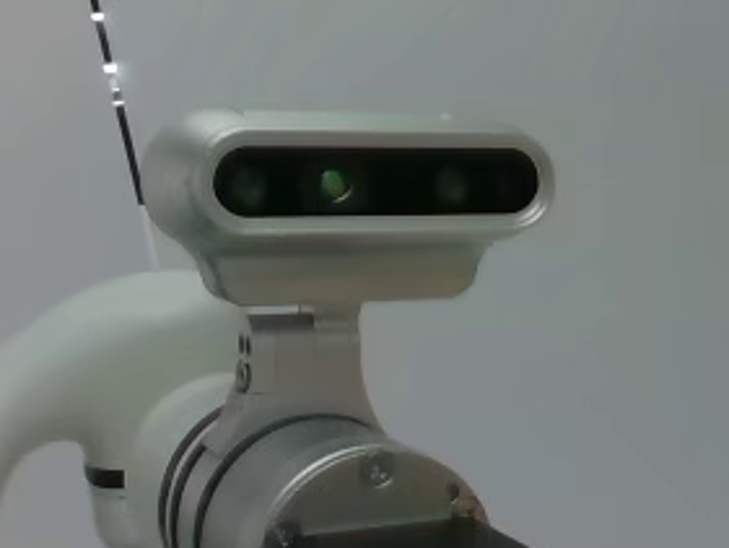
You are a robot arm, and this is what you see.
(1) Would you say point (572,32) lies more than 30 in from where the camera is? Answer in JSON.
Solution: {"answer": true}
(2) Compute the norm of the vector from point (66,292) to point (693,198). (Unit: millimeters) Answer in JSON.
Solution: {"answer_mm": 366}
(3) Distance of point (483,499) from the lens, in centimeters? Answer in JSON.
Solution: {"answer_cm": 90.4}
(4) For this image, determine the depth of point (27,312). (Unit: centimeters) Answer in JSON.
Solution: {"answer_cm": 86.0}
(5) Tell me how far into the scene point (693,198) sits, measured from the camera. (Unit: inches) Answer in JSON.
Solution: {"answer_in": 36.6}
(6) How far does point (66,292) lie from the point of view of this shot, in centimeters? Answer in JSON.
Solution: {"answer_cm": 86.3}
